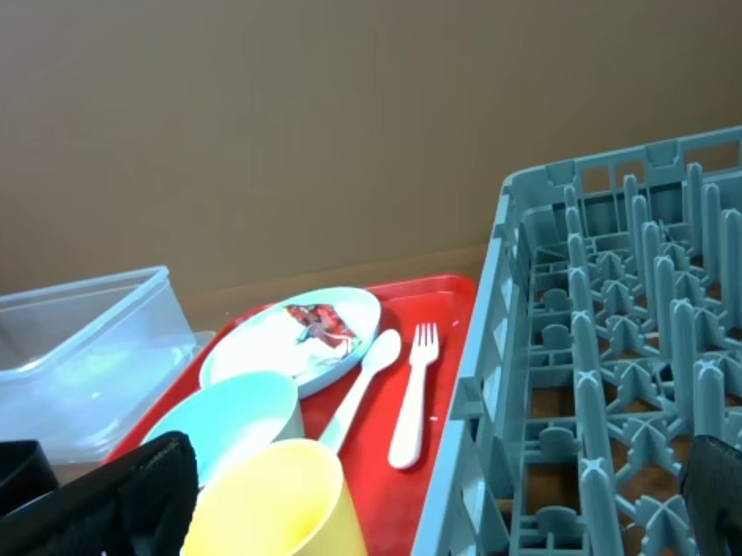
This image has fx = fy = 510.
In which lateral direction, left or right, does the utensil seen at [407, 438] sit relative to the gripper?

left

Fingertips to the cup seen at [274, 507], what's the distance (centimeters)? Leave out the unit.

21.8

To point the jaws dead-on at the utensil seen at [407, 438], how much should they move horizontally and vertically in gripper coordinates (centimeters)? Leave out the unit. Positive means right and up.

-2.4, -18.2

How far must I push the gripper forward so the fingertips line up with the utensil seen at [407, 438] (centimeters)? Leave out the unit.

20.2

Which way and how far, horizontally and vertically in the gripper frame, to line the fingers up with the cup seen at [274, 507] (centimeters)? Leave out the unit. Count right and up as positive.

-8.9, -15.8

